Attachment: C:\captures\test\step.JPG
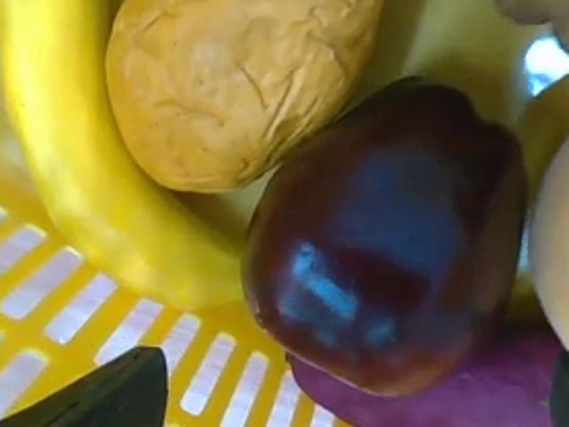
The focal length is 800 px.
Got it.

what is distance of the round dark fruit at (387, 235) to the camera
19.8 cm
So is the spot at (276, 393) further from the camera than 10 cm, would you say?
yes
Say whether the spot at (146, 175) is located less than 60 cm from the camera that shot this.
yes
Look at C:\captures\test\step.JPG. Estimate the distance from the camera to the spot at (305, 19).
20.0 cm
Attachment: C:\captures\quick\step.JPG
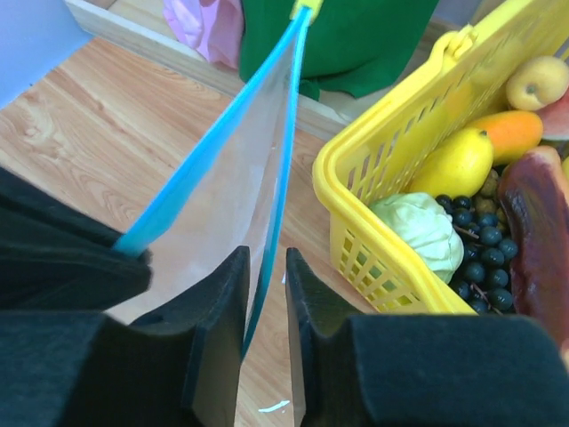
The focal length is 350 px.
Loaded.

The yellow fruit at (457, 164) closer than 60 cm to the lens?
yes
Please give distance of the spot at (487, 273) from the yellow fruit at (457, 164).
11.8 cm
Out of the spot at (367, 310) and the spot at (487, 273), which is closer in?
the spot at (487, 273)
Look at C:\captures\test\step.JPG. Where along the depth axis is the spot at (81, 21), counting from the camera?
23.4 cm
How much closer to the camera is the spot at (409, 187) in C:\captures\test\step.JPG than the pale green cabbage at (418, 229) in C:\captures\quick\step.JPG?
9.1 cm
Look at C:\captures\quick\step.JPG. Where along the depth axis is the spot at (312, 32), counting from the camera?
38.6 cm
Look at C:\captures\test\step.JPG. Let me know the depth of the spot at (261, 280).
21.1 cm
